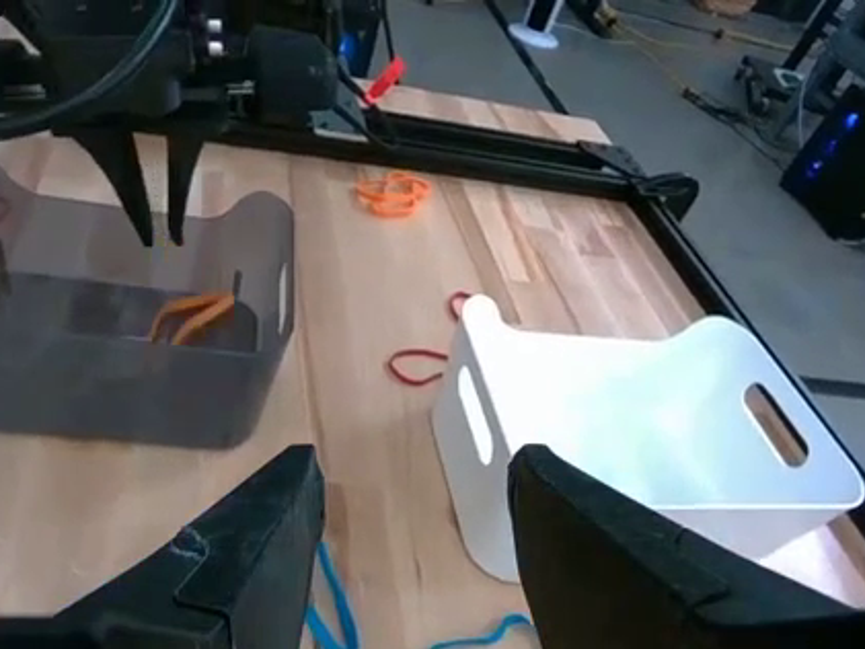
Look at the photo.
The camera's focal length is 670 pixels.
<question>Which way across the photo must the dark smoky translucent plastic basket located at <3, 329> be dragged so that it reaches the white basket located at <633, 403>? Choose right or left.
1: left
2: right</question>
<answer>2</answer>
<question>Camera-relative depth: does the dark smoky translucent plastic basket located at <3, 329> move closer or farther to get to the white basket located at <633, 403>?
1: closer
2: farther</question>
<answer>2</answer>
